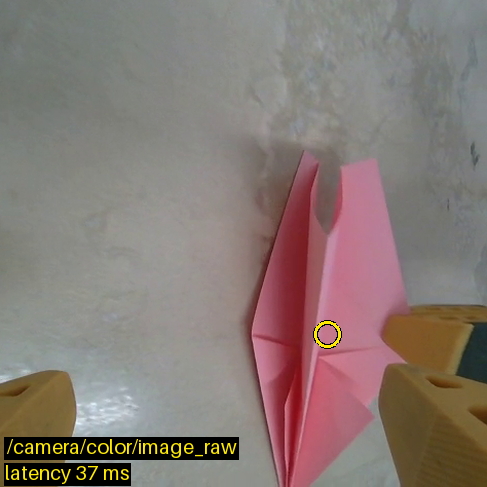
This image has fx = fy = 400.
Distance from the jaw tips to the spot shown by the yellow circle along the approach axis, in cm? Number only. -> 10.3
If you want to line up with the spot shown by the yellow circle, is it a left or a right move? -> right
